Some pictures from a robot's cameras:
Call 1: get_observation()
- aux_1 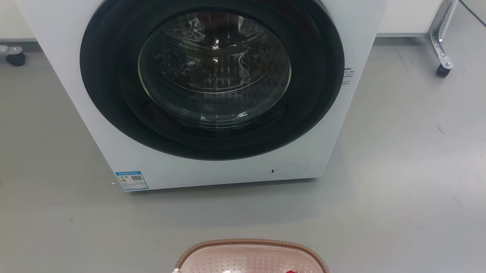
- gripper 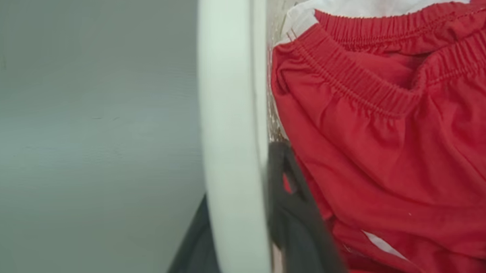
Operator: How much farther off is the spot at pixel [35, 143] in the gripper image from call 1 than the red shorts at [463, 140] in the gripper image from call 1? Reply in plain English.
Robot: The spot at pixel [35, 143] in the gripper image from call 1 is 21.6 cm farther back.
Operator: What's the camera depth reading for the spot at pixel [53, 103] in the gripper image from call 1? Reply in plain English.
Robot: It's roughly 36.1 cm from the lens.
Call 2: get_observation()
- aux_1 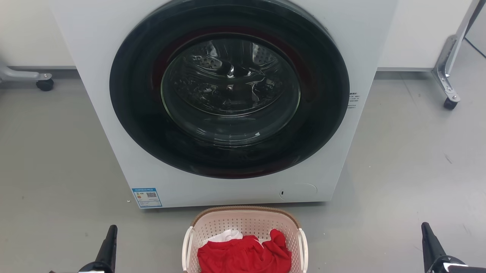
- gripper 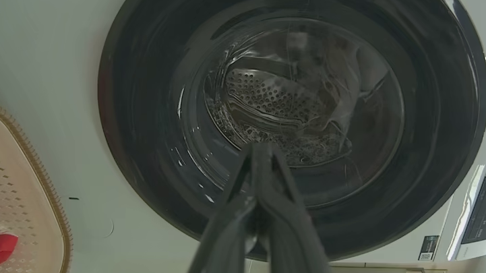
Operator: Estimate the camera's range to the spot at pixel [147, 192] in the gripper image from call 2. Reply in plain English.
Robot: Close to 48.7 cm.
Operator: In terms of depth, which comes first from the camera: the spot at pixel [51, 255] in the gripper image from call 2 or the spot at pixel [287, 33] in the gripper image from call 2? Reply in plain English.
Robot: The spot at pixel [287, 33] in the gripper image from call 2 is closer to the camera.
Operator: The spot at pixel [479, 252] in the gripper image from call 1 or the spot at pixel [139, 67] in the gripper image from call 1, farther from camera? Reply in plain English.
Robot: Looks like the spot at pixel [139, 67] in the gripper image from call 1.
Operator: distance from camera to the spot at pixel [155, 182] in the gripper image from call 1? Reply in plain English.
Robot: Somewhere near 36.9 cm.
